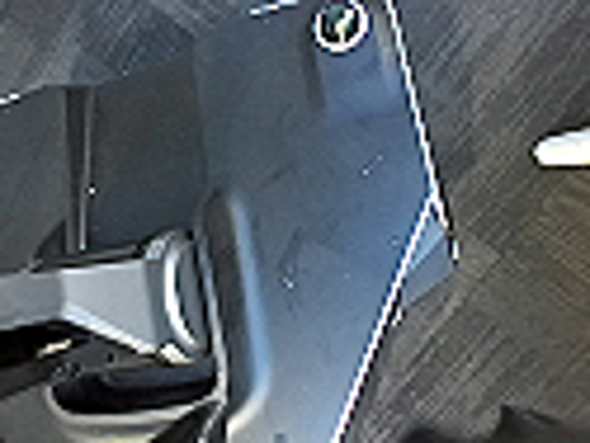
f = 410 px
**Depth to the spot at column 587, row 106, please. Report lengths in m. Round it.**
0.60 m

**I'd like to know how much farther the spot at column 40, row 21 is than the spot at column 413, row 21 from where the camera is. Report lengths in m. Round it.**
0.18 m

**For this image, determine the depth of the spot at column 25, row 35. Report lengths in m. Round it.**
0.85 m

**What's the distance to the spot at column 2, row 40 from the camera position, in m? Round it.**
0.87 m

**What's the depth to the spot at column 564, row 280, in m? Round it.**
0.60 m

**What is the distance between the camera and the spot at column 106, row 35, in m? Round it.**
0.80 m

